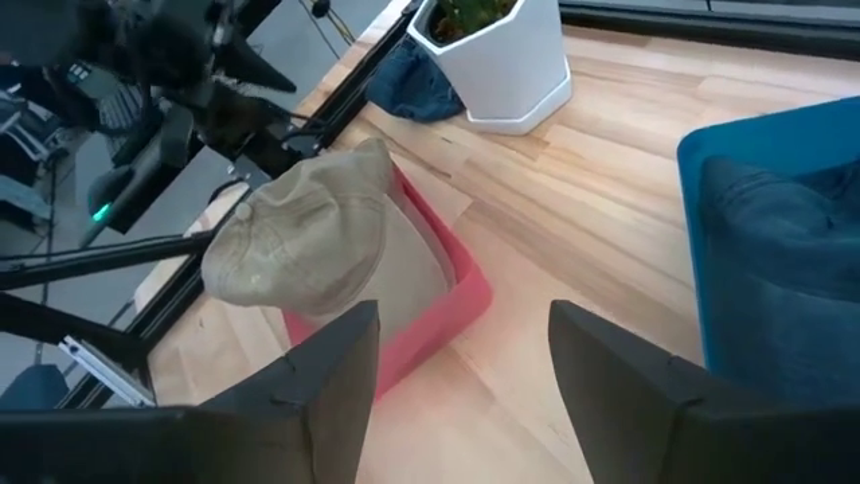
**Seen from the wrist camera, if the arm fetches the tan hat and brings it back to the gripper's starting point, is the trip back a move to the left?**
No.

**Quick one, camera's view: which side of the tan hat is closer to the gripper, right or left?**
Right.

